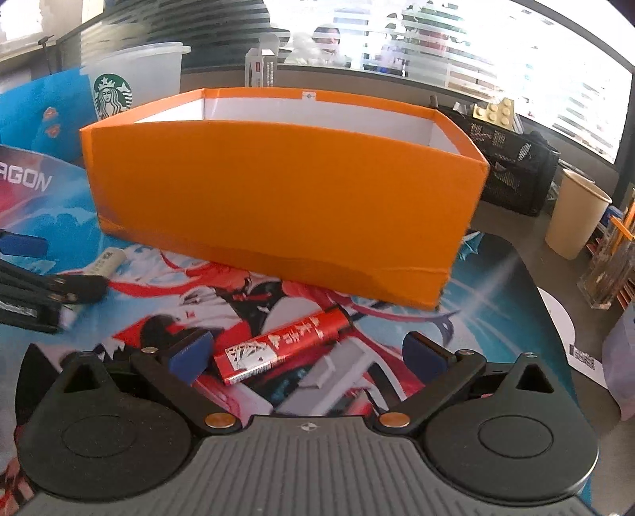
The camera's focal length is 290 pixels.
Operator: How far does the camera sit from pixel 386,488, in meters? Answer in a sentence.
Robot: Pixel 386,488 appears at a camera distance of 0.038 meters.
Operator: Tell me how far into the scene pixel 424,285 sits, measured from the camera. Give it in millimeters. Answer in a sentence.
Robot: In this image, the depth of pixel 424,285 is roughly 165 millimeters.
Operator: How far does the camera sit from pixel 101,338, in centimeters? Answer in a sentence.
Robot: Pixel 101,338 has a depth from the camera of 14.7 centimeters.
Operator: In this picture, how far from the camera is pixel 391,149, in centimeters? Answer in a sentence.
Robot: Seen from the camera, pixel 391,149 lies at a depth of 12.5 centimeters.
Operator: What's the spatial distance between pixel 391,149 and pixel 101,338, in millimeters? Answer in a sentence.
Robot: As the crow flies, pixel 391,149 to pixel 101,338 is 194 millimeters.
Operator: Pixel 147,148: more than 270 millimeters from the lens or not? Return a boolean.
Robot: false
